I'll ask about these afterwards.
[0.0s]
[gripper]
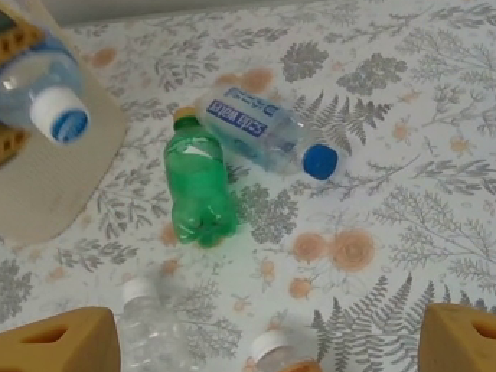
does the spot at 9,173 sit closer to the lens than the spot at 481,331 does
no
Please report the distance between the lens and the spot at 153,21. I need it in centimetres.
80.8
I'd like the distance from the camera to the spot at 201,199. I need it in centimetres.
53.6
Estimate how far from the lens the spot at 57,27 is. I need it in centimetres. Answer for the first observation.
58.5
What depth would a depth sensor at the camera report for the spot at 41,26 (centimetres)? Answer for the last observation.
56.1
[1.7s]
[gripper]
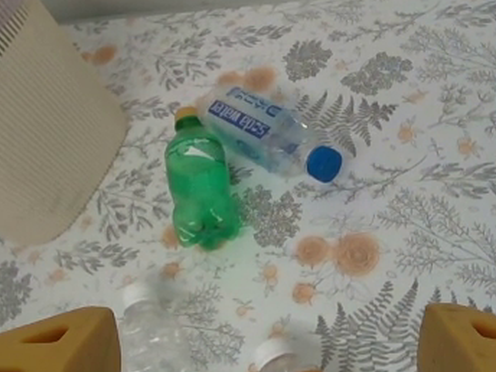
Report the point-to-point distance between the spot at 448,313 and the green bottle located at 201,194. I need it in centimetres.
45.3
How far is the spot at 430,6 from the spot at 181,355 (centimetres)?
44.5
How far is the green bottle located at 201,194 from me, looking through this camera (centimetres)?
53.3
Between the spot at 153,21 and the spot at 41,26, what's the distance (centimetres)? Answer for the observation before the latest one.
26.9
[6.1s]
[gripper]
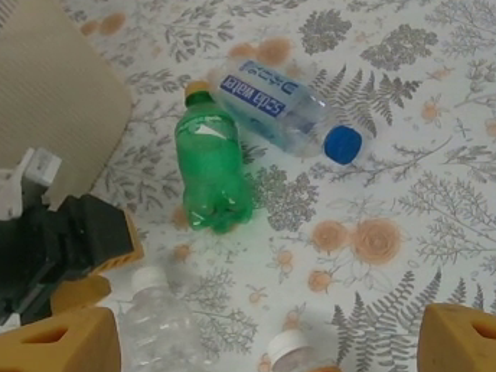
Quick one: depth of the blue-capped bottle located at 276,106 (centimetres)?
50.6
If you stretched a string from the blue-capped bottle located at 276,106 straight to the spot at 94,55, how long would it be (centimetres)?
21.3
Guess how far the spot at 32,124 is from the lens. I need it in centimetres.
53.6
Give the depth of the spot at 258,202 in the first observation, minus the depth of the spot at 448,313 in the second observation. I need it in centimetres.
48.8
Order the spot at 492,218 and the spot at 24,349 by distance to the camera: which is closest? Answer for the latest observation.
spot at 24,349
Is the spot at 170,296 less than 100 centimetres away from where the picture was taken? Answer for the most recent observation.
yes
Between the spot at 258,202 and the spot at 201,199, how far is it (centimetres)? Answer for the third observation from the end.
6.7
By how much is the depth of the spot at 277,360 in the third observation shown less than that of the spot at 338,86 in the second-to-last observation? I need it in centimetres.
18.3
